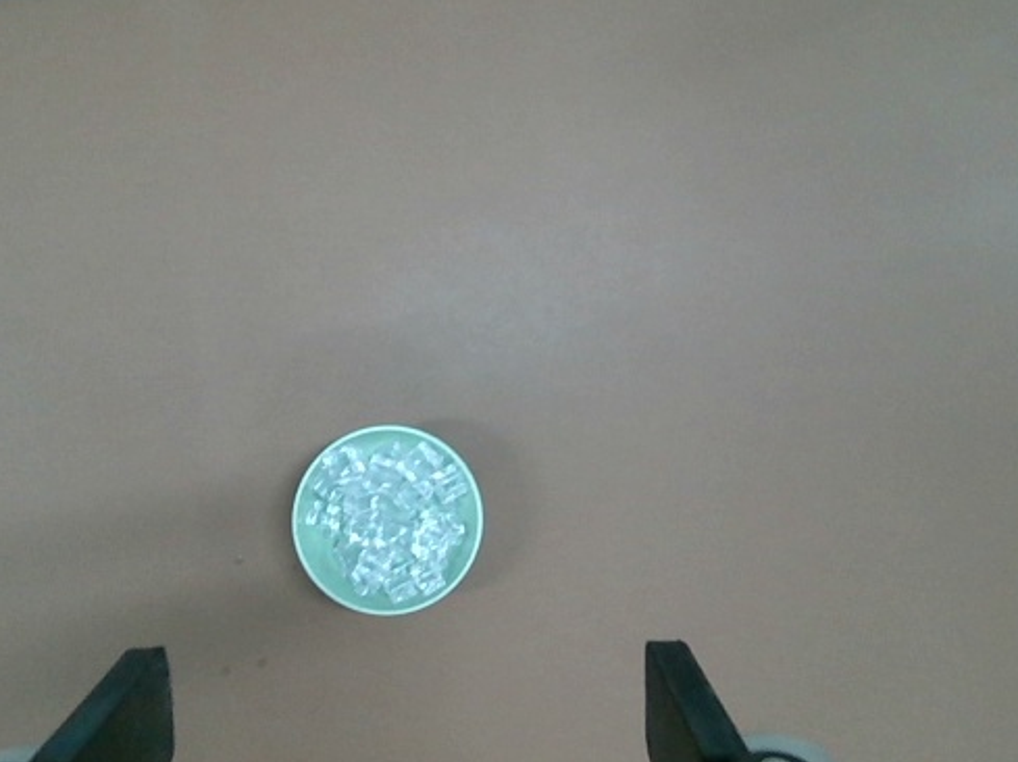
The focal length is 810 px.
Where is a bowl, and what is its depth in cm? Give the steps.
Position in the image: (307, 525)
Edge pixels: (292, 520), (484, 520)
Size in pixels = 484 - 292 = 192 px
Physical size ≈ 13.8 cm
Distance = focal length · physical size / size in pixels = 810 · 13.8 / 192 = 58.2 cm
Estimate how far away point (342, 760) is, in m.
0.620
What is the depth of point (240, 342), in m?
0.618
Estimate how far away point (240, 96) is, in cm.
62.0
